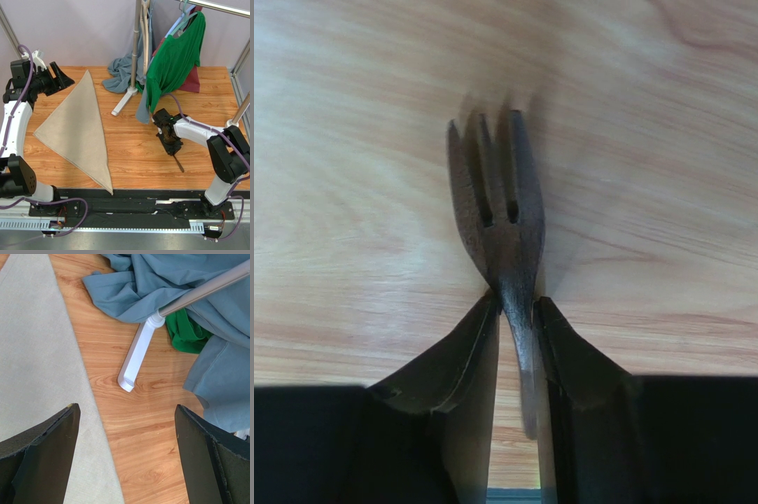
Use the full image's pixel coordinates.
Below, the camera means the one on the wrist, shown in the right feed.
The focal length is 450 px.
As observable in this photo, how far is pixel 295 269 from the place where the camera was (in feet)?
0.430

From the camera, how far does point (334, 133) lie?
10.4cm

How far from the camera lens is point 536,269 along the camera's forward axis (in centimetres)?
13.5

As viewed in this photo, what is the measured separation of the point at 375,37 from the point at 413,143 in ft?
0.082

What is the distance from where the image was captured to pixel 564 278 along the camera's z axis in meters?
0.146

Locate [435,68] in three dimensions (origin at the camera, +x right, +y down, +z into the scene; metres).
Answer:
(-0.015, -0.039, 0.096)

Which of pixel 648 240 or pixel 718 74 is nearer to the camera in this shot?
pixel 718 74

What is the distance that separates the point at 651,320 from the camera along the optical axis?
16.7cm

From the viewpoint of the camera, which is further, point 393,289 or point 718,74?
point 393,289

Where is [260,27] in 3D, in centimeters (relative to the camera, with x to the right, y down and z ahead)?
(-4.8, -4.4, 8.7)

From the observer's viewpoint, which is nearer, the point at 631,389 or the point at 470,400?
the point at 631,389

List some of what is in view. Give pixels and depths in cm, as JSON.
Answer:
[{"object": "fork", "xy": [497, 211], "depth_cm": 12.0}]

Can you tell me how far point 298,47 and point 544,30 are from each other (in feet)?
0.164

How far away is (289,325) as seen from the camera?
0.484 feet

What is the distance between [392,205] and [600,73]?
61 millimetres

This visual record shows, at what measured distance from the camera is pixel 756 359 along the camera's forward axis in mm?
197

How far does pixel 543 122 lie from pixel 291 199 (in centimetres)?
6.6

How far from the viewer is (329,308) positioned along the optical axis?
5.66 inches
